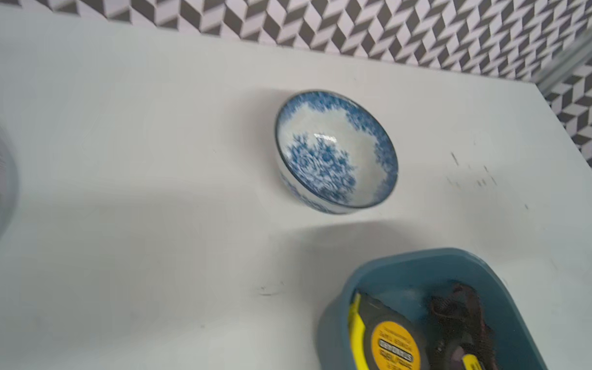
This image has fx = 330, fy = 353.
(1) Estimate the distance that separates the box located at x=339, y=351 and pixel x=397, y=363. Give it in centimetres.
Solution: Estimated: 5.9 cm.
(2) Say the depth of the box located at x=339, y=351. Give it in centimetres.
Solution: Estimated at 22.5 cm.
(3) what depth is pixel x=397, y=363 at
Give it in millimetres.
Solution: Its depth is about 255 mm.
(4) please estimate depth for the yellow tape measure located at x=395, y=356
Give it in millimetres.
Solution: 257 mm.
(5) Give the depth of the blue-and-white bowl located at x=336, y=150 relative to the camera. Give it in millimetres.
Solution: It's roughly 364 mm from the lens.
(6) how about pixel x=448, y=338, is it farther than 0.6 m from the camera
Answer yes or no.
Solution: No.
